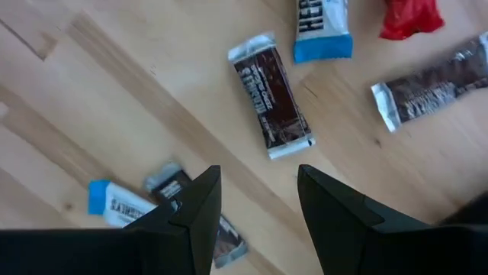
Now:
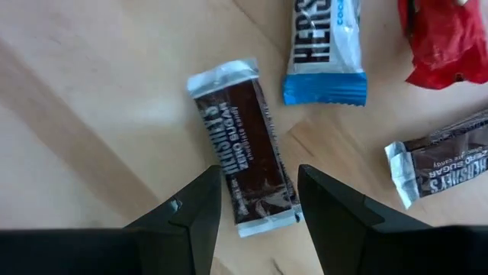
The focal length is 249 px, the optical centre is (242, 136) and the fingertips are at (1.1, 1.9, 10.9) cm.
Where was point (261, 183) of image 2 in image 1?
[282, 118]
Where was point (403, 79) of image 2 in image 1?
[377, 36]
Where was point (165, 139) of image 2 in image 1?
[215, 92]
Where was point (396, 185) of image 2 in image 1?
[382, 115]
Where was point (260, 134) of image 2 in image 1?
[279, 85]
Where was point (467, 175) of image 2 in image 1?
[438, 103]
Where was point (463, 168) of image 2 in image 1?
[433, 98]
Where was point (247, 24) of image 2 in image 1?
[265, 8]
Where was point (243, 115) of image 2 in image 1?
[267, 72]
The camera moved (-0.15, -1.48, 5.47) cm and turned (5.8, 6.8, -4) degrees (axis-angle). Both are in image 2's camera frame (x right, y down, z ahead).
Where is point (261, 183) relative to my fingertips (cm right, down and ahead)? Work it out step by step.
Match in image 1: (282, 118)
Lens distortion: small
With the camera's turn undone = (282, 118) rotated by (-5.8, -6.8, 4) degrees = (252, 145)
Disparity in y = 145 − 183 = -38 px
Pixels from centre = 145 − 136 = 9 px
Depth = (focal length × move down − pixels from centre × move ahead) / disparity = (249 × (-1.48) − 9 × 5.47) / (-38) = (-368.52 − 49.23) / (-38) = -417.75 / (-38) = 11.0 cm
Right of the camera = (x − centre x) × depth / focal length = (261 − 242) × 11.0 / 249 = 0.8 cm
Down from the camera = (y − centre y) × depth / focal length = (183 − 136) × 11.0 / 249 = 2.1 cm
From the fingertips = (right, down, depth) − fingertips = (0.8, 2.1, 11.0) − (1.1, 1.9, 10.9) = (-0.3, 0.2, 0.1) cm
Between the fingers? yes
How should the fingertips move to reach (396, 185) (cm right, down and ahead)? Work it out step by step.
Match in image 1: (382, 115)
Lens distortion: small
With the camera's turn undone = (382, 115) rotated by (-5.8, -6.8, 4) degrees = (345, 149)
Disparity in x = 345 − 396 = -51 px
Pixels from centre = 345 − 242 = 103 px
Depth = (focal length × move right − pixels from centre × move ahead) / disparity = (249 × (-0.15) − 103 × 5.47) / (-51) = (-37.35 − 563.41) / (-51) = -600.76 / (-51) = 11.8 cm
Right of the camera = (x − centre x) × depth / focal length = (396 − 242) × 11.8 / 249 = 7.3 cm
Down from the camera = (y − centre y) × depth / focal length = (185 − 136) × 11.8 / 249 = 2.3 cm
From the fingertips = (right, down, depth) − fingertips = (7.3, 2.3, 11.8) − (1.1, 1.9, 10.9) = (6.2, 0.4, 0.9) cm
Between the fingers? no
